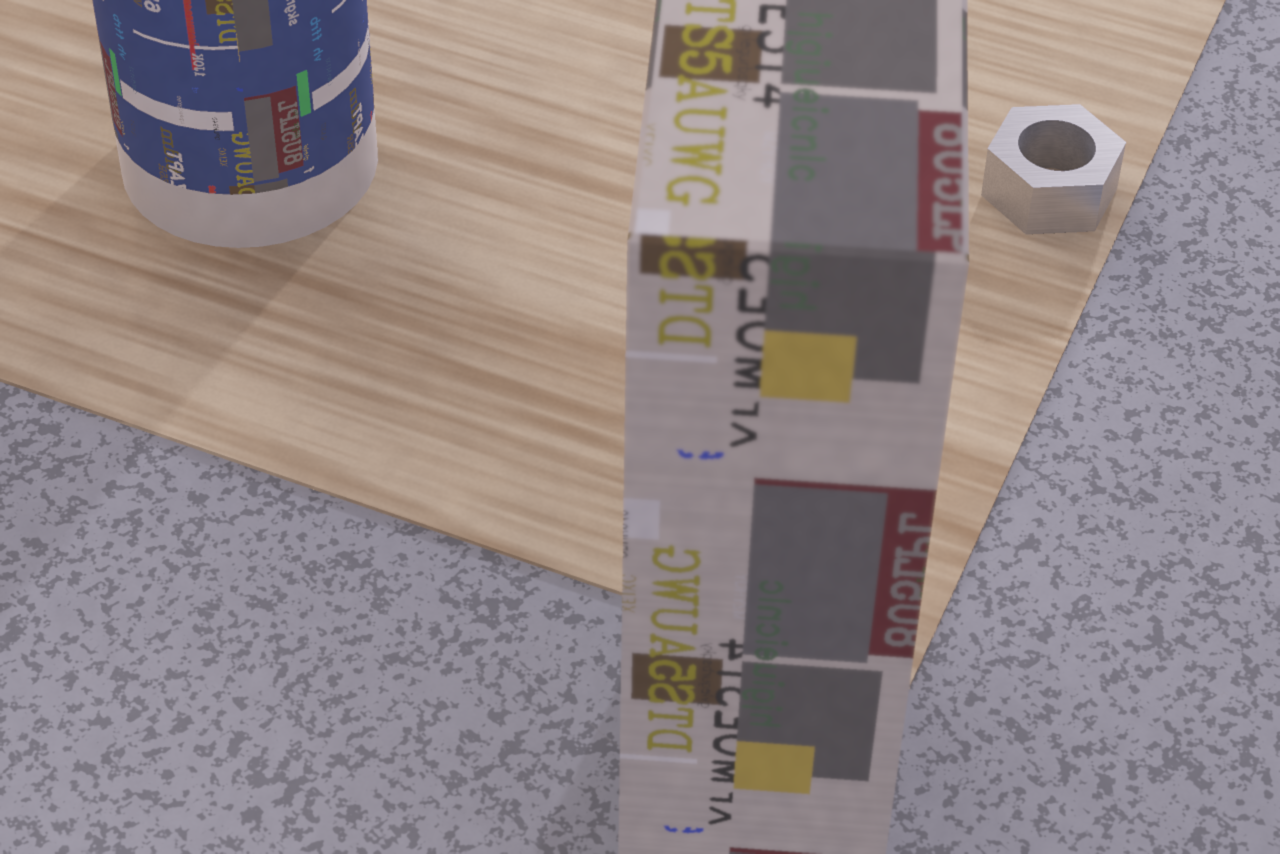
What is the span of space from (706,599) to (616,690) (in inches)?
5.16

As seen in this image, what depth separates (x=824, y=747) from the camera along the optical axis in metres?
0.389

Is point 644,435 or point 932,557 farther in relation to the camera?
point 932,557

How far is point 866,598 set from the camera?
0.364m

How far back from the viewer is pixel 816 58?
0.342 metres

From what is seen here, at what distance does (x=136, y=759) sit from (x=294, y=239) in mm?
134

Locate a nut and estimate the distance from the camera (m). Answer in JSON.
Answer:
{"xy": [1059, 149], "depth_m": 0.588}

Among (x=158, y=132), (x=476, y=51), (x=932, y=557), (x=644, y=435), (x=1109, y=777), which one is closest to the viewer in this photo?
(x=644, y=435)

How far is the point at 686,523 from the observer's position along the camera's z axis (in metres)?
0.356

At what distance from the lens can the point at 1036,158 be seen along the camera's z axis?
590 millimetres

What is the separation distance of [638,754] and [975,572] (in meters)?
0.139

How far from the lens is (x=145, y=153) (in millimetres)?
560

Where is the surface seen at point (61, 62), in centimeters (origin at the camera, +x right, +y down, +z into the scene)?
(-13.0, -8.2, 61.1)

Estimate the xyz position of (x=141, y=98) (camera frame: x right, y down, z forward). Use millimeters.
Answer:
(-100, -66, 549)

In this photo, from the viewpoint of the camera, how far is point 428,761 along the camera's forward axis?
0.483 metres

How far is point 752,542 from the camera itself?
1.172ft

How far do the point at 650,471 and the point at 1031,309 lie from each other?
0.752 ft

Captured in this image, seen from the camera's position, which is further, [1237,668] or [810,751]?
[1237,668]
